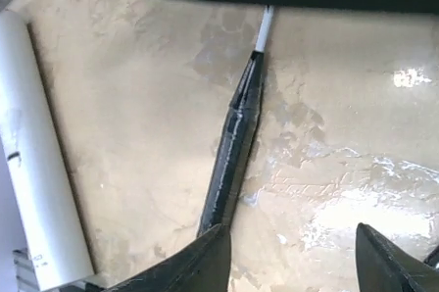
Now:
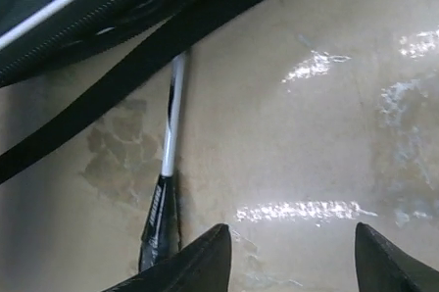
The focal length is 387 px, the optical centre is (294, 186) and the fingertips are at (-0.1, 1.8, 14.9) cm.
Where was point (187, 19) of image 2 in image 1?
out of view
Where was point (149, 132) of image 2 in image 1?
[250, 22]
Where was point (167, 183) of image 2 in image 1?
[257, 58]
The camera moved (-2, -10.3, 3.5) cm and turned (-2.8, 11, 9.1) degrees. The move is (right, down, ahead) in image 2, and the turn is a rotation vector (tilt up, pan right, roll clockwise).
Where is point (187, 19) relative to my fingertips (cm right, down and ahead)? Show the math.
Same point in image 1: out of view, so can't triangulate
Depth ≈ 22.2 cm
Right of the camera = (x - centre x) × depth / focal length = (187 - 294) × 22.2 / 387 = -6.1 cm
Down from the camera = (y - centre y) × depth / focal length = (19 - 186) × 22.2 / 387 = -9.6 cm
Offset = (right, down, depth) - fingertips = (-6.1, -9.6, 22.2) - (-0.1, 1.8, 14.9) = (-6.0, -11.4, 7.3) cm
Between the fingers? no
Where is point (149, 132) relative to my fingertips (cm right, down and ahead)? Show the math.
Same point in image 1: (250, 22)
Lens distortion: small
Corrected for the turn = (250, 22) rotated by (2.8, -11, -9.1) degrees = (141, 6)
Parallax in y = 6 - 132 = -126 px
Pixels from centre = 6 - 186 = -180 px
Depth = (focal length × move down - pixels from centre × move ahead) / parallax = (387 × (-10.3) - (-180) × 3.5) / (-126) = (-3986.1 - (-630)) / (-126) = -3356.1 / (-126) = 26.6 cm
Right of the camera = (x - centre x) × depth / focal length = (149 - 294) × 26.6 / 387 = -10.0 cm
Down from the camera = (y - centre y) × depth / focal length = (132 - 186) × 26.6 / 387 = -3.7 cm
Offset = (right, down, depth) - fingertips = (-10.0, -3.7, 26.6) - (-0.1, 1.8, 14.9) = (-9.9, -5.5, 11.7) cm
Between the fingers? no
